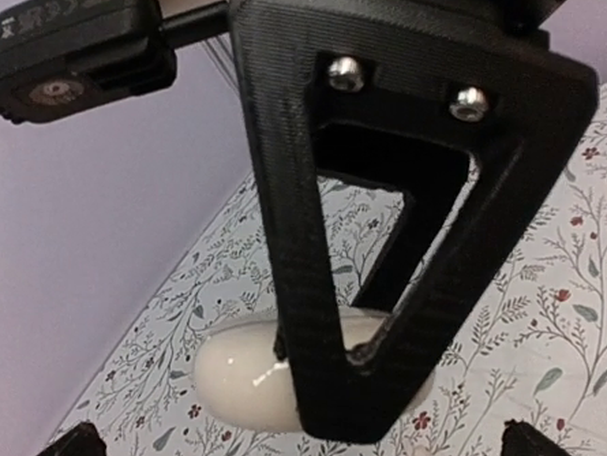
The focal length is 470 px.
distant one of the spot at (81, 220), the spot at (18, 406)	the spot at (81, 220)
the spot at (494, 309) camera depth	13.6 inches
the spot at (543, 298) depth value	12.8 inches
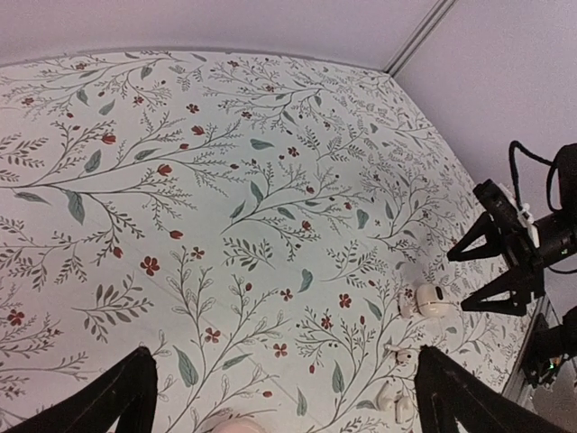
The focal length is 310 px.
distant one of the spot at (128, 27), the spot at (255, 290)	the spot at (128, 27)
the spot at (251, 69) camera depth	18.3 inches
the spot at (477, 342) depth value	14.6 inches
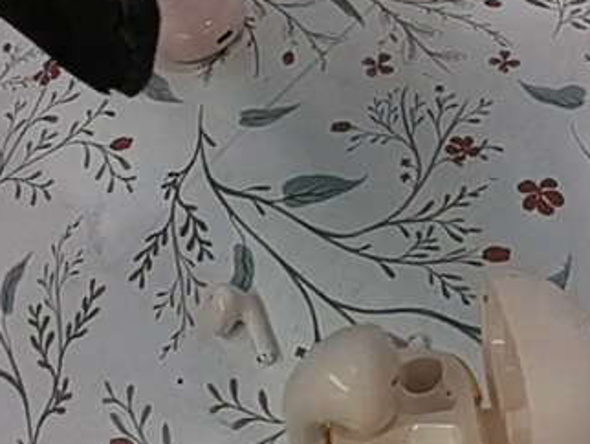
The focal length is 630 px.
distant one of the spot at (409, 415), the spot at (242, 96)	the spot at (242, 96)
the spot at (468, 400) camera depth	3.3 inches
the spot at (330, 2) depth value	11.4 inches
